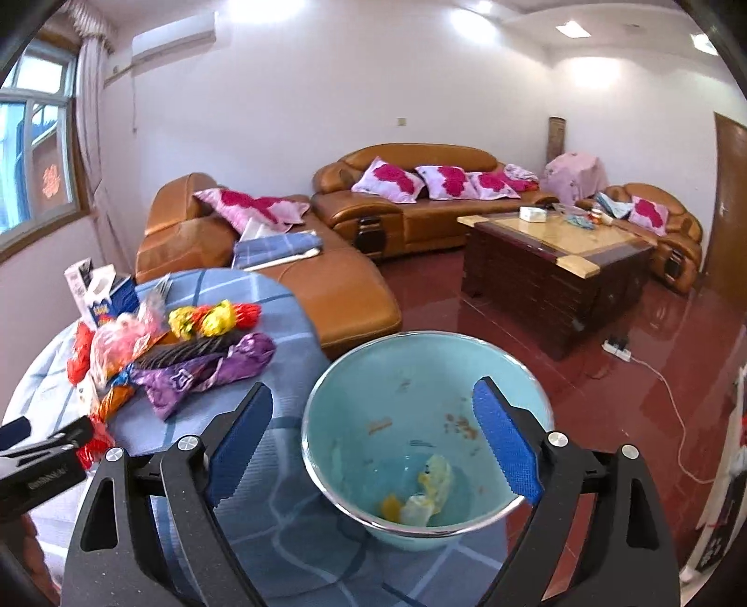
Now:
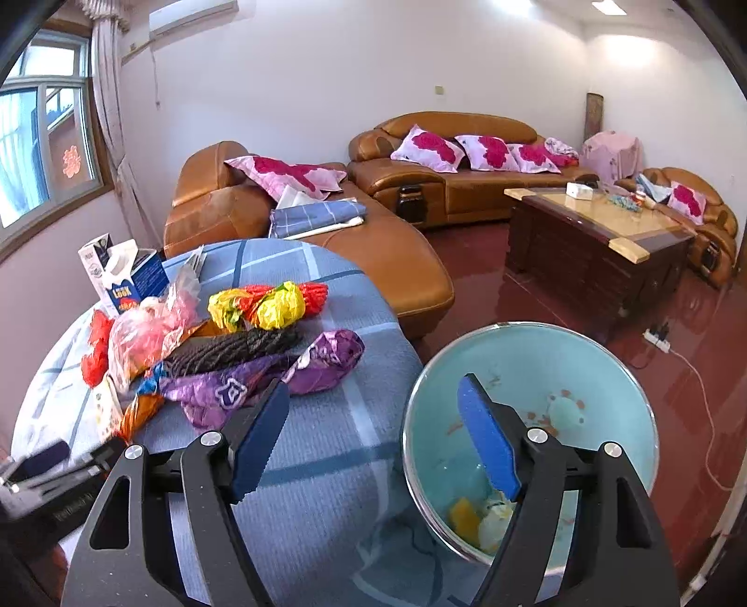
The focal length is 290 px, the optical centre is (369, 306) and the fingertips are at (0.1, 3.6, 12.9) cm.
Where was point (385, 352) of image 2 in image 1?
[299, 355]
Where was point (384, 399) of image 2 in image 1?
[291, 387]
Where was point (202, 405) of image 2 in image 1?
[161, 389]
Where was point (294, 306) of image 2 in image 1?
[227, 317]
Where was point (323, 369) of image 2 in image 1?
[243, 360]
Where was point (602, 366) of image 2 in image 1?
[502, 367]
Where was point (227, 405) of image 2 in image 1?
[178, 389]
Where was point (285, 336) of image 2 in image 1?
[223, 341]
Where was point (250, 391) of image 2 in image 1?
[194, 379]
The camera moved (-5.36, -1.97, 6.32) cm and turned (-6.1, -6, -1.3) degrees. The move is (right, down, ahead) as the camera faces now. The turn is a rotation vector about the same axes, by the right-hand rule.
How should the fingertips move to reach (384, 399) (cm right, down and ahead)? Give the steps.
Match in image 1: (291, 387)
Lens distortion: too large to triangulate
Depth ≈ 18.7 cm
Right of the camera ≈ 1.0 cm
Down from the camera ≈ 6.2 cm
Offset = (right, down, depth) - fingertips = (1.0, 6.2, 18.7) - (0.1, 3.6, 12.9) = (0.9, 2.6, 5.8) cm
Is that point where the fingertips would close? no
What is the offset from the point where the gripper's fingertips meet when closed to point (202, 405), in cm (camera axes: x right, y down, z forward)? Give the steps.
Match in image 1: (161, 389)
Lens distortion: too large to triangulate
Depth ≈ 16.3 cm
Right of the camera ≈ -11.2 cm
Down from the camera ≈ 6.7 cm
Offset = (right, down, depth) - fingertips = (-11.2, 6.7, 16.3) - (0.1, 3.6, 12.9) = (-11.3, 3.1, 3.4) cm
Is that point where the fingertips would close? no
